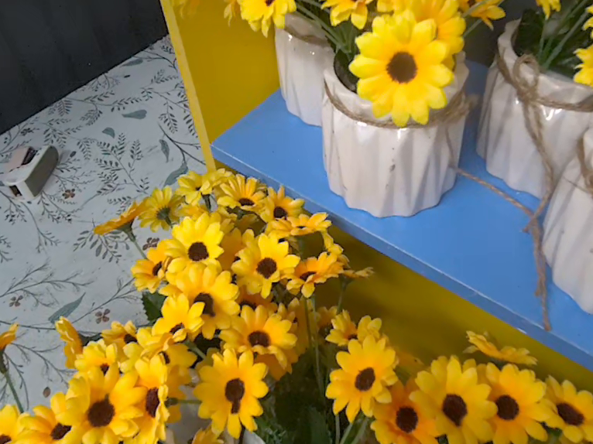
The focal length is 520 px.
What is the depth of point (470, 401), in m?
0.24
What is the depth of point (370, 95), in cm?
20.5
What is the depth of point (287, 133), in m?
0.40
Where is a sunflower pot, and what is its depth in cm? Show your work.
Position in the image: (392, 166)
Endpoints: (324, 145), (463, 132)
Size in the image = √((463 − 324)² + (145 − 132)²) = 140 px
Actual size ≈ 8.5 cm
Depth = focal length × actual size ÷ size in the image = 520 × 8.5 ÷ 140 = 31.6 cm
